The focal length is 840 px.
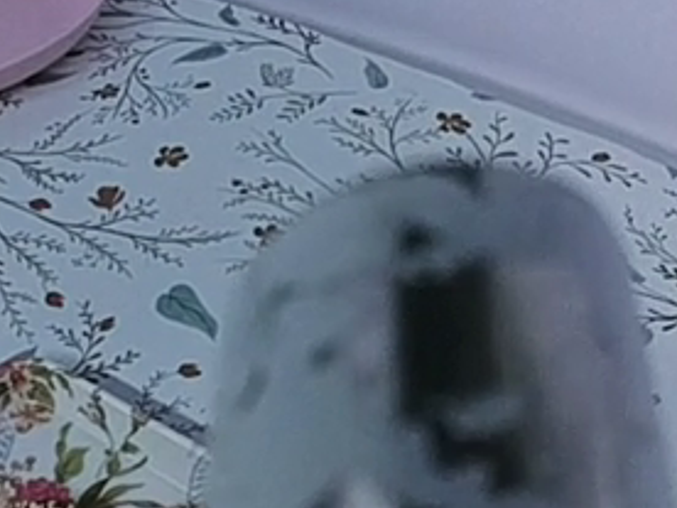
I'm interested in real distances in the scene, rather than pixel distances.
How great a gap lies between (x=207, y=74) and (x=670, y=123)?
10.24 inches

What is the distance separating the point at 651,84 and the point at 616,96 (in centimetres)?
2.2

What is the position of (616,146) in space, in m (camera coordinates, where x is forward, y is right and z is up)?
(0.426, 0.148, 0.058)

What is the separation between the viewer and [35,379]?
0.29 m

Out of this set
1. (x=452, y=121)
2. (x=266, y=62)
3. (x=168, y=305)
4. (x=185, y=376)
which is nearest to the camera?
(x=185, y=376)

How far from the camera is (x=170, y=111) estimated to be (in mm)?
427

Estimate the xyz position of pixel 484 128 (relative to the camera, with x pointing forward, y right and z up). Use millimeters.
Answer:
(429, 76, 65)

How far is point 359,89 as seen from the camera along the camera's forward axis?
0.45 m

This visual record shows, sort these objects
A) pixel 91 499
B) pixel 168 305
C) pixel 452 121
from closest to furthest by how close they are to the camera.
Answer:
pixel 91 499
pixel 168 305
pixel 452 121

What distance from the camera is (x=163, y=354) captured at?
317 millimetres

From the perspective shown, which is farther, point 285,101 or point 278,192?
point 285,101

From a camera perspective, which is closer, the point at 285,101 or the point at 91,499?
the point at 91,499

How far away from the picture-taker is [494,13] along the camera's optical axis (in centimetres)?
45.4

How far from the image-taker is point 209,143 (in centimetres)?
41.1

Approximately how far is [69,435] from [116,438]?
0.02 meters

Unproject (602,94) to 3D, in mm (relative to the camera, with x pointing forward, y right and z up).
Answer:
(451, 149, 90)

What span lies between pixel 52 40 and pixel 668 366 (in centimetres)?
35.2

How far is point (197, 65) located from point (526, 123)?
185mm

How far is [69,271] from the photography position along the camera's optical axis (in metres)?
0.34

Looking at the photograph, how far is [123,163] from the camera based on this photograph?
0.40 meters

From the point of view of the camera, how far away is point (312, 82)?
1.480 feet

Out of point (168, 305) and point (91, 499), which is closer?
point (91, 499)

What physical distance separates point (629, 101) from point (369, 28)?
0.535 feet
